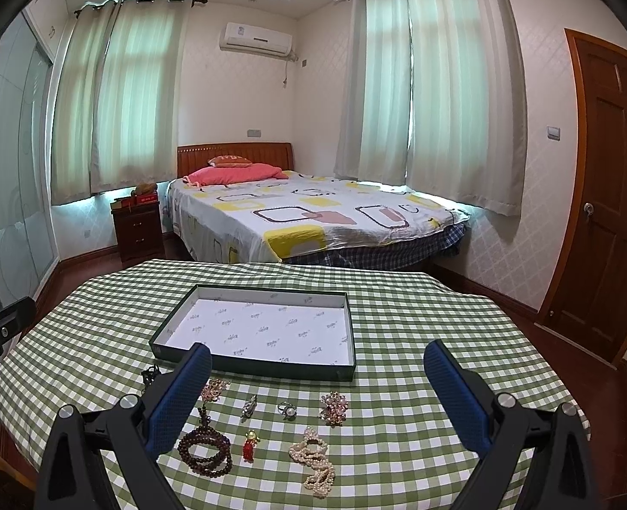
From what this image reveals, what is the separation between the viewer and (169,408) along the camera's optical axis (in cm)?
6.6

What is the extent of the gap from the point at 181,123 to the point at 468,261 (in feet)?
9.466

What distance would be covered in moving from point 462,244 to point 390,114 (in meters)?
1.123

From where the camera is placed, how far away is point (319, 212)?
109.7 cm

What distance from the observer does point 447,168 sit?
1540mm

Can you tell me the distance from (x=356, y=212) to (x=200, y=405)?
1053 millimetres

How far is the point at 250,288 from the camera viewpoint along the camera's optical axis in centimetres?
54.4

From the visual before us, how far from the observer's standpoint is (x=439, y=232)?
4.505ft

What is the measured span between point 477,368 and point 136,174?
108.76 inches

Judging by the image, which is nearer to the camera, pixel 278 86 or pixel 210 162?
pixel 210 162

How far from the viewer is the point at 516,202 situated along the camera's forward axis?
1254mm

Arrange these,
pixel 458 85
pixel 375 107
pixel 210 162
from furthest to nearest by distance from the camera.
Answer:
pixel 210 162 → pixel 375 107 → pixel 458 85

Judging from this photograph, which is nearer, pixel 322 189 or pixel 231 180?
pixel 322 189

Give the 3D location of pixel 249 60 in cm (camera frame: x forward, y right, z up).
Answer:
(236.1, -73.6, 226.8)

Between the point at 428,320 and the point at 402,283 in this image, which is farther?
the point at 402,283

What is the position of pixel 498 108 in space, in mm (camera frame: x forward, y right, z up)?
(1134, 1138, 933)

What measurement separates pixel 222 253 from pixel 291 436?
2.930 feet

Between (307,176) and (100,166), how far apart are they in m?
2.114

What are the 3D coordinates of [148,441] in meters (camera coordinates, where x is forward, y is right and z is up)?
(0.051, -0.049, -0.053)

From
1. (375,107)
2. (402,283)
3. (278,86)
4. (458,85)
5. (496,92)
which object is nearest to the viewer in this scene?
(402,283)

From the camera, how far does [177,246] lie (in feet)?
7.533

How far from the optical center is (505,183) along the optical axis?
4.087 ft

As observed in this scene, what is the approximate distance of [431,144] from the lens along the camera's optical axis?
1.607 m
